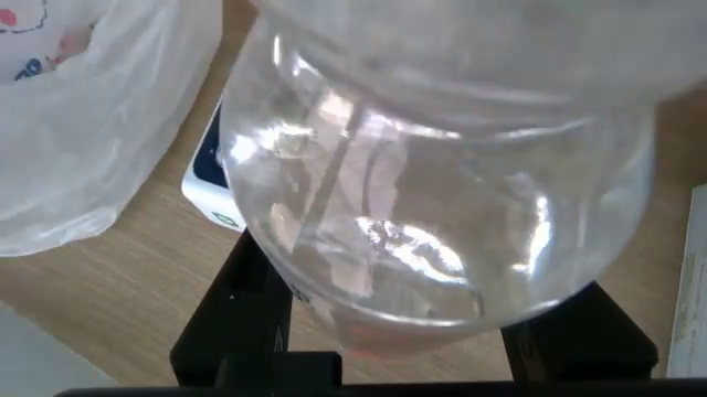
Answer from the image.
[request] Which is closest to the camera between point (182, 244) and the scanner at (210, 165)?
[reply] the scanner at (210, 165)
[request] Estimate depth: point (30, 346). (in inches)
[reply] About 10.2 in from the camera.
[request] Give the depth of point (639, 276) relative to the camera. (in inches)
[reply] Around 8.7 in.
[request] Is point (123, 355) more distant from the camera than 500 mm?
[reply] No
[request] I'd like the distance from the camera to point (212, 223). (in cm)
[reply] Around 27.4 cm.
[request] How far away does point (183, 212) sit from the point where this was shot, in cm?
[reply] Estimated at 28.2 cm.
